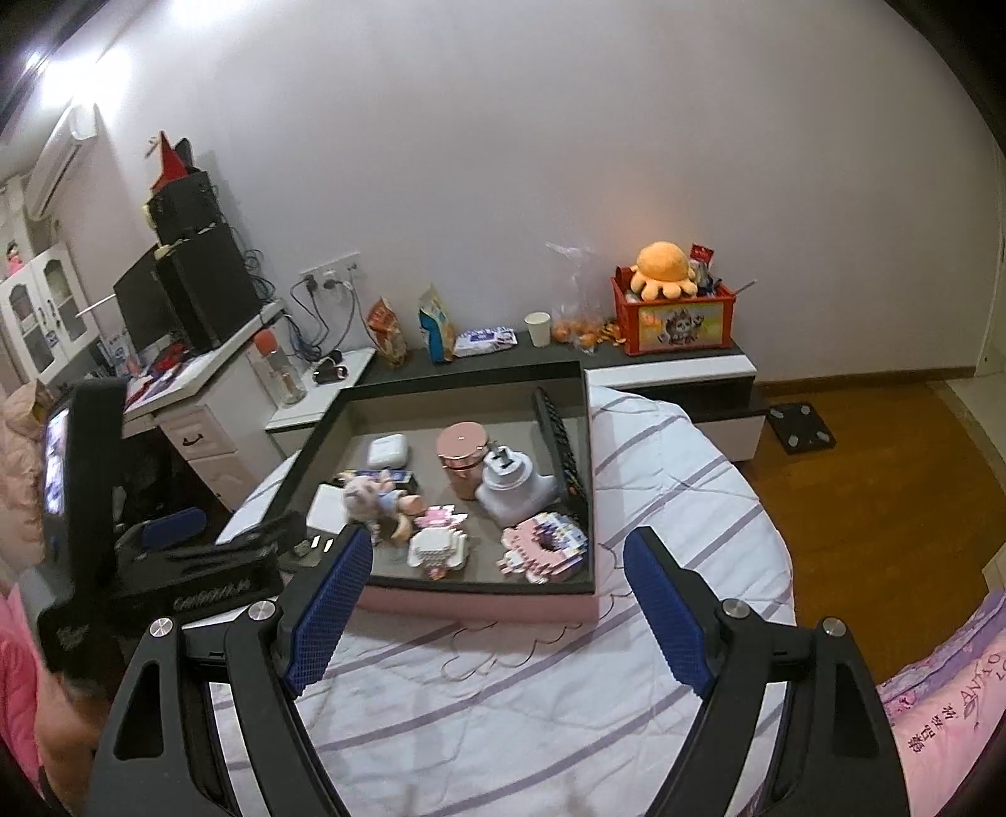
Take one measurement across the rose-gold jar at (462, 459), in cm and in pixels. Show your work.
True size ≈ 6.7 cm
Edge pixels: (462, 422), (462, 499)
Apparent size = 499 - 422 = 77 px
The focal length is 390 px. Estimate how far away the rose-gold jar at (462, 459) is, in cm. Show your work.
Depth = focal length · true size / apparent size = 390 · 6.7 / 77 = 33.9 cm
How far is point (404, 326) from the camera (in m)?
1.282
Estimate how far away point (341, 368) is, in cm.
118.4
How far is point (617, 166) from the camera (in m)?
0.879
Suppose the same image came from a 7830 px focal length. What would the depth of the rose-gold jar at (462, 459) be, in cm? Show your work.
Depth = focal length · true size / apparent size = 7830 · 6.7 / 77 = 681.3 cm
